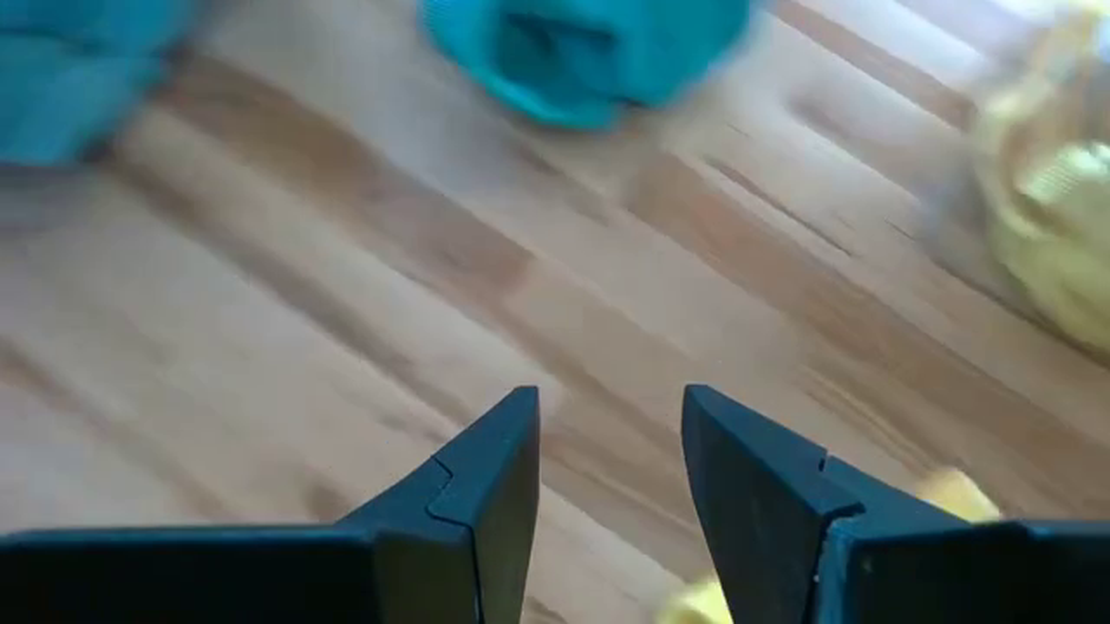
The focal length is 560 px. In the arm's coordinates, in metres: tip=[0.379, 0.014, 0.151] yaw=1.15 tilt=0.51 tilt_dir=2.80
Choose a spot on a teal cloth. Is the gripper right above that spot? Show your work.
Teal cloth: pixel (568, 58)
Spot straight below the gripper: (602, 400)
Gap right in the image ~ -0.016 m
Gap up in the image ~ 0.160 m
Image right, in the arm's axes = (cos(yaw), sin(yaw)) = (cos(1.15), sin(1.15)) = (0.408, 0.913)
Image up, in the arm's axes = (-sin(yaw), cos(yaw)) = (-0.913, 0.408)
Move = gap right * image right + gap up * image up = -0.016 * (0.408, 0.913) + 0.160 * (-0.913, 0.408) = (-0.153, 0.051) m
Target = tip + move = (0.379, 0.014) + (-0.153, 0.051) = (0.226, 0.065) m
Distance to move = sqrt((-0.153)**2 + 0.051**2) = 0.161 m
Lined up (within 0.02 m)? 0.161 >= 0.02, so no
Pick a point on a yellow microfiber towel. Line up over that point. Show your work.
Yellow microfiber towel: pixel (949, 491)
Spot straight below the gripper: (602, 400)
Gap right in the image ~ 0.165 m
Gap up in the image ~ -0.043 m
Image right, in the arm's axes = (cos(yaw), sin(yaw)) = (cos(1.15), sin(1.15)) = (0.408, 0.913)
Image up, in the arm's axes = (-sin(yaw), cos(yaw)) = (-0.913, 0.408)
Move = gap right * image right + gap up * image up = 0.165 * (0.408, 0.913) + (-0.043) * (-0.913, 0.408) = (0.107, 0.133) m
Target = tip + move = (0.379, 0.014) + (0.107, 0.133) = (0.486, 0.147) m
Distance to move = sqrt(0.107**2 + 0.133**2) = 0.171 m
Already lined up (within 0.02 m)? 0.171 >= 0.02, so no
